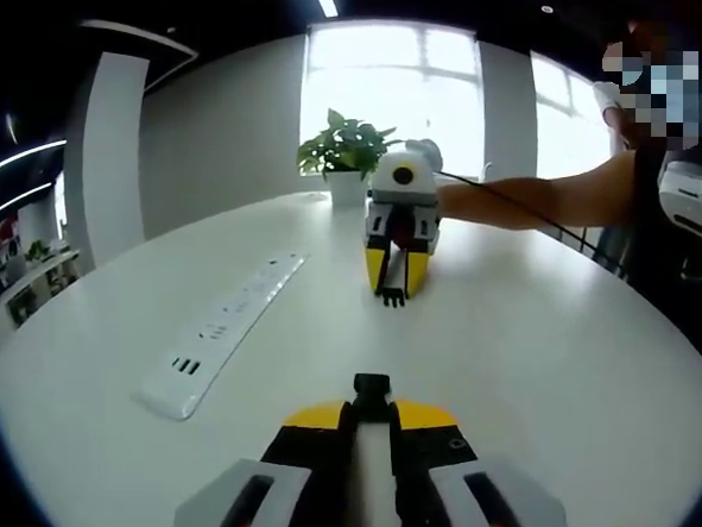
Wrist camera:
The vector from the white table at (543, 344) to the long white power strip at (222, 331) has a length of 26.7 cm.
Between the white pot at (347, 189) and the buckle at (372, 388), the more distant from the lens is the white pot.
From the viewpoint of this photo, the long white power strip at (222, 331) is 18.7 cm away.
